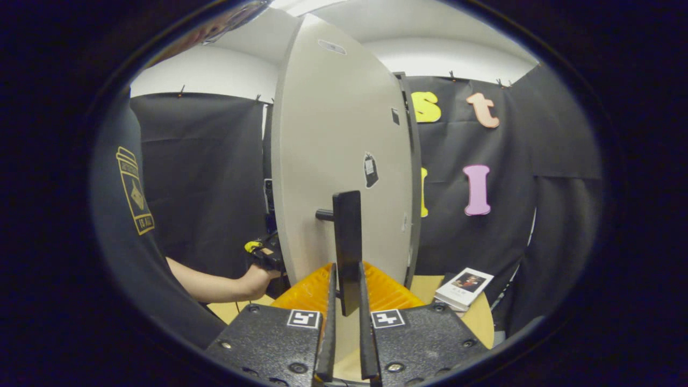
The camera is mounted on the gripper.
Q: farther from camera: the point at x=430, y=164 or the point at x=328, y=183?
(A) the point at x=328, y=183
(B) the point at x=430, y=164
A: B
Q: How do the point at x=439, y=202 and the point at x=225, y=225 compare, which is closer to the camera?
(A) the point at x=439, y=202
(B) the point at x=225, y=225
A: A
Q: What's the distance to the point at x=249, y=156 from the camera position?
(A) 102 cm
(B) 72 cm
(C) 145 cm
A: B
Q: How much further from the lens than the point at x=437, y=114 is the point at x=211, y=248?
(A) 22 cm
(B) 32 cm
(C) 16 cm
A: C
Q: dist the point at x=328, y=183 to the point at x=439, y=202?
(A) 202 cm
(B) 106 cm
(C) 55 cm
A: C
